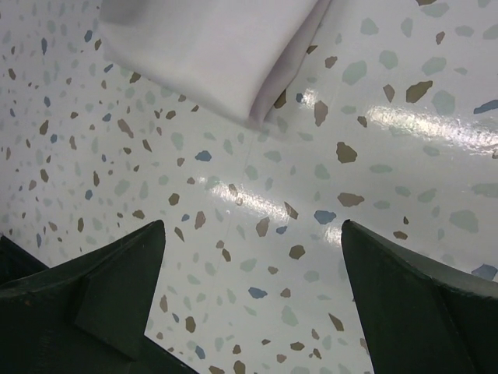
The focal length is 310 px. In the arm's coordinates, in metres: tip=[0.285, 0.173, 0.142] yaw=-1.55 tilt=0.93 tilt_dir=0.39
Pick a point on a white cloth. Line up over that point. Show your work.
White cloth: at (230, 54)
Going straight down, the gripper lands at: (318, 207)
Error right in the picture ≈ -0.067 m
Error up in the picture ≈ 0.131 m
Picture right, in the arm's axes = (cos(yaw), sin(yaw)) = (cos(-1.55), sin(-1.55)) = (0.021, -1.000)
Picture up, in the arm's axes = (-sin(yaw), cos(yaw)) = (1.000, 0.021)
Move = error right * picture right + error up * picture up = -0.067 * (0.021, -1.000) + 0.131 * (1.000, 0.021) = (0.130, 0.070) m
Target = tip + move = (0.285, 0.173) + (0.130, 0.070) = (0.415, 0.243) m
Length of the move = sqrt(0.130^2 + 0.070^2) = 0.148 m
Lined up already (within 0.02 m)? 0.148 >= 0.02, so no
